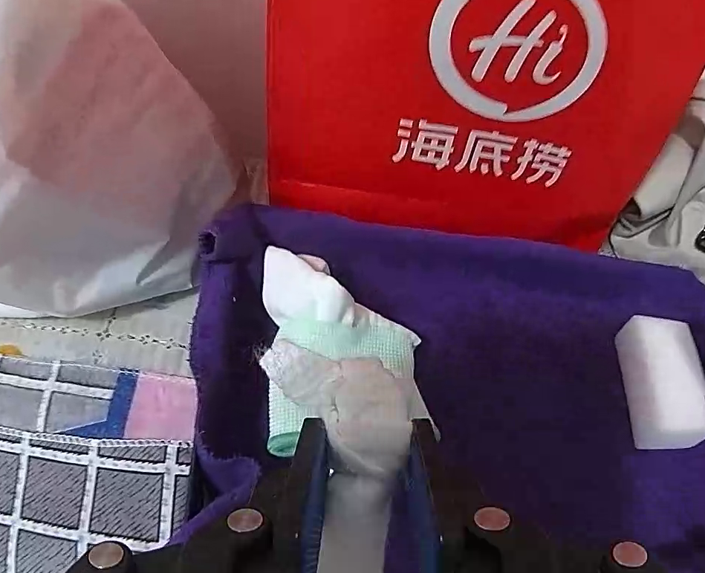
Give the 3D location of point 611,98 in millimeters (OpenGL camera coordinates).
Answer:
(131, 99, -193)

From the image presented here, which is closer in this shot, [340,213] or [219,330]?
[219,330]

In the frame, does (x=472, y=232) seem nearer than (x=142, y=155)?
No

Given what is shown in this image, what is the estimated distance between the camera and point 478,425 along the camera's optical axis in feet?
0.739

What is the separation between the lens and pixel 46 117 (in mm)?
125

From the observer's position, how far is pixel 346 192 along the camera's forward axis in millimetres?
255

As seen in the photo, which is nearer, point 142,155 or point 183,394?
point 142,155

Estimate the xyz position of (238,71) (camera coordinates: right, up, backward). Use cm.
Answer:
(-7.7, 14.5, -27.8)

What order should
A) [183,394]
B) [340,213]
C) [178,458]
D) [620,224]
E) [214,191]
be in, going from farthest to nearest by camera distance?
[620,224], [340,213], [214,191], [183,394], [178,458]

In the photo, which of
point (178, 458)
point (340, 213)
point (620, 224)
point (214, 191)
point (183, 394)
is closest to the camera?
point (178, 458)

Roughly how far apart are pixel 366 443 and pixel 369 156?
16.7 centimetres

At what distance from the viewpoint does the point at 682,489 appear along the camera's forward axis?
205mm

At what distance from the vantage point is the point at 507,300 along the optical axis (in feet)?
0.905

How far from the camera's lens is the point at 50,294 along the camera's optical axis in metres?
0.197

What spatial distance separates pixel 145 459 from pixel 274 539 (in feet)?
0.501

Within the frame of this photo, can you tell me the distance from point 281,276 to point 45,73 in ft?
0.435

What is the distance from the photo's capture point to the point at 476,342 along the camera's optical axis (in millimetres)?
257

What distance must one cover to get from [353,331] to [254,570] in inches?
5.38

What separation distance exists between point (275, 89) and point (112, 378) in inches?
6.64

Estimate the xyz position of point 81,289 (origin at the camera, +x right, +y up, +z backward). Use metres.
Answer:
(-0.139, 0.001, -0.204)

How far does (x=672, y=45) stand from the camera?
0.164 metres

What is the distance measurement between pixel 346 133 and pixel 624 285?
20.9 cm

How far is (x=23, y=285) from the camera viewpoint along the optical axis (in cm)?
18.2
